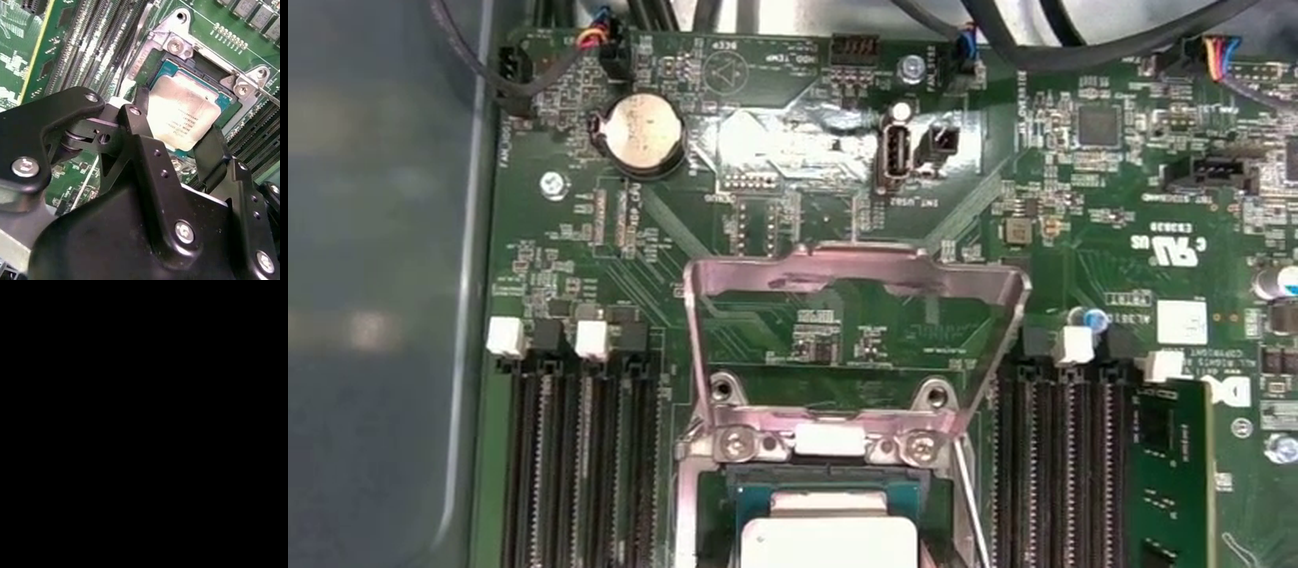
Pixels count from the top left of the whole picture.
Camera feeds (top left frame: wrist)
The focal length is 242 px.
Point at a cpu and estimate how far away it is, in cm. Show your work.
Pixel: (185, 113)
Opposite edges: (149, 91), (209, 127)
Apparent size = √((209 − 149)² + (127 − 91)²) = 70 px
Actual size ≈ 4.4 cm
Depth = focal length × actual size ÷ apparent size = 242 × 4.4 ÷ 70 = 15.2 cm
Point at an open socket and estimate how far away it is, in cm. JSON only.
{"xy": [173, 47], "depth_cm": 12.9}
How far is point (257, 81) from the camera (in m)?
0.142
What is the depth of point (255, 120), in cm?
15.6
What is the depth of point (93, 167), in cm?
18.9
